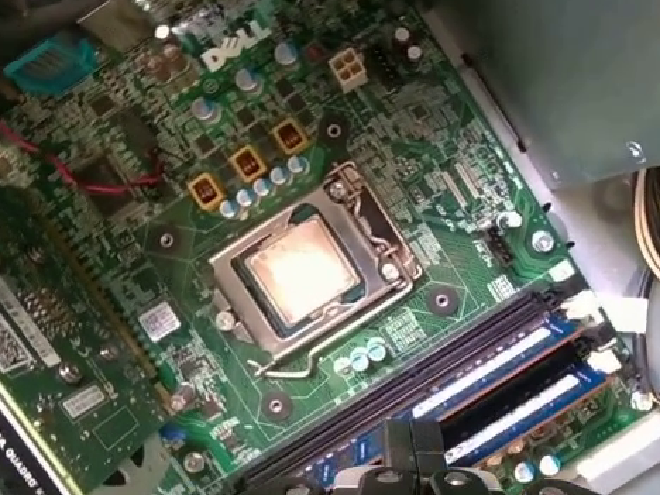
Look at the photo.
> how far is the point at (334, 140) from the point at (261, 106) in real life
I'd say 0.030 metres.
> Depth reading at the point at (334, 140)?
Approximately 0.209 metres.
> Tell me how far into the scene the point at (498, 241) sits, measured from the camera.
I'd estimate 0.197 metres.
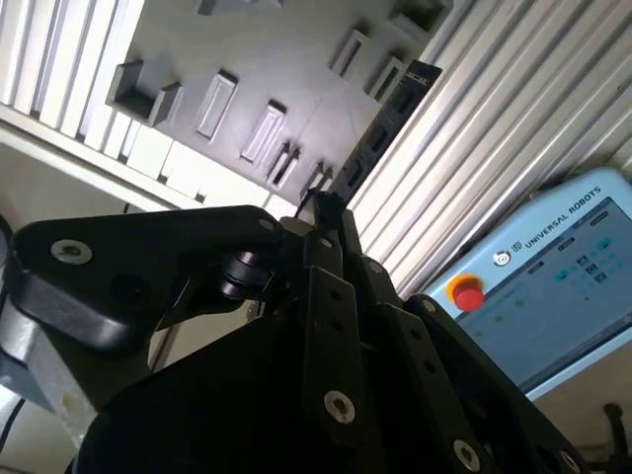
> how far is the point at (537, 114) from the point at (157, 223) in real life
I'd say 0.367 metres.
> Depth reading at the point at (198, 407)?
Approximately 0.061 metres.
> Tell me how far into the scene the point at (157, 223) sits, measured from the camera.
I'd estimate 0.090 metres.
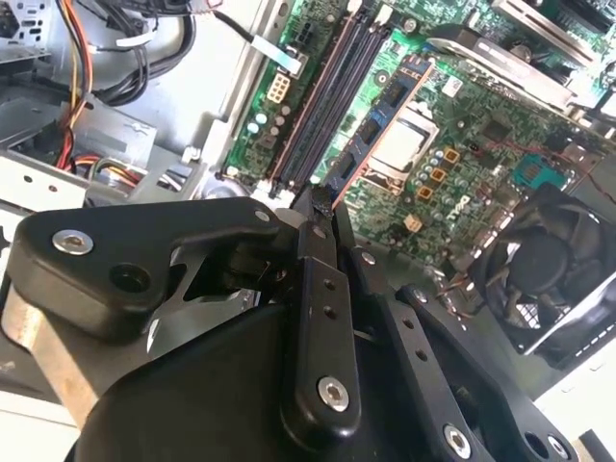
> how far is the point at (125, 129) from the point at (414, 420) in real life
I'd say 0.258 metres.
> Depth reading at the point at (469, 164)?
Approximately 0.323 metres.
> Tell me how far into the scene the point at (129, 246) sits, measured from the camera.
I'd estimate 0.076 metres.
